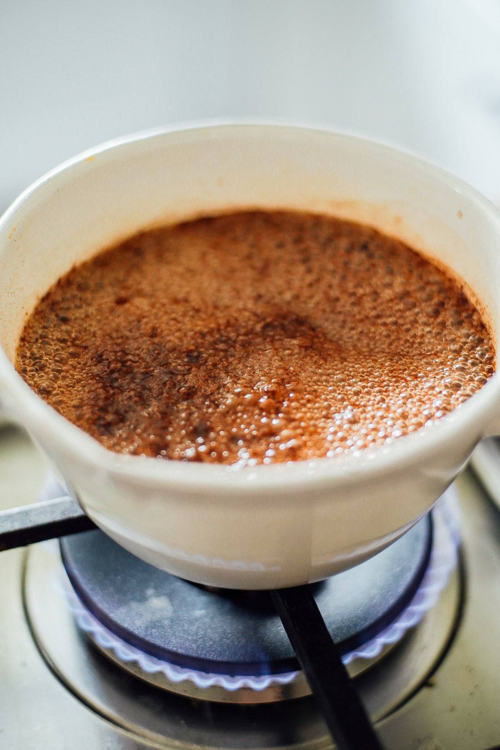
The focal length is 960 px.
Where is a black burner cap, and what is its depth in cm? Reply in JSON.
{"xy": [238, 613], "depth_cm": 24.0}
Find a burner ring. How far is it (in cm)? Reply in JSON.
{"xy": [288, 679], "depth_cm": 22.8}
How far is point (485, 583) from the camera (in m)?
0.257
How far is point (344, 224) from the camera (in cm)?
30.4
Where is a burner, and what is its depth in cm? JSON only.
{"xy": [241, 718], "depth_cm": 22.7}
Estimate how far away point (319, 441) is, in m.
0.231
